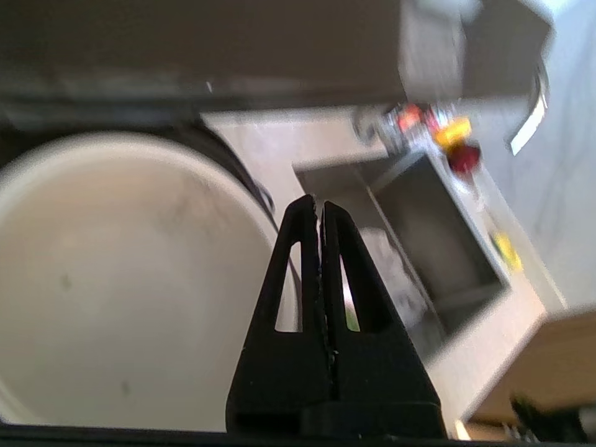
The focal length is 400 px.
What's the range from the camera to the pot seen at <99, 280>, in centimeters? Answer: roughly 41.4 centimeters
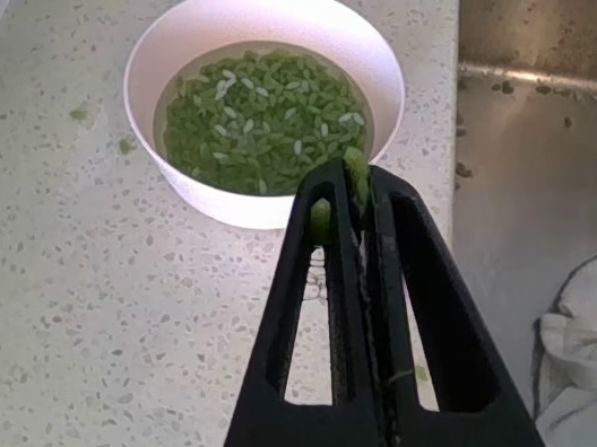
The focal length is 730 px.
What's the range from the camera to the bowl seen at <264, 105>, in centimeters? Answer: roughly 32.4 centimeters
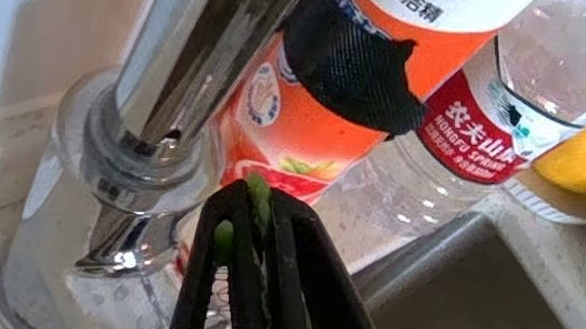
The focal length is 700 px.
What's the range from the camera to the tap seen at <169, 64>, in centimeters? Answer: roughly 15.1 centimeters
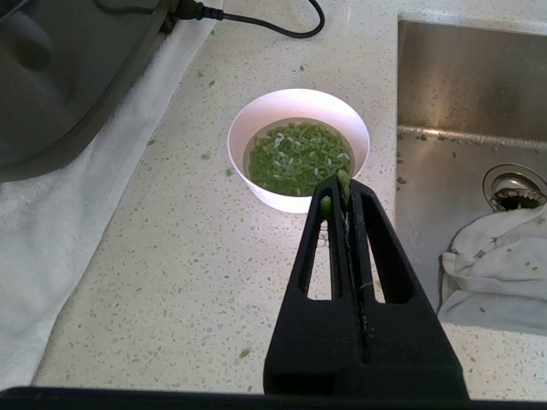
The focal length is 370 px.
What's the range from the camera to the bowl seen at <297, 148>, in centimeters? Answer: roughly 32.2 centimeters
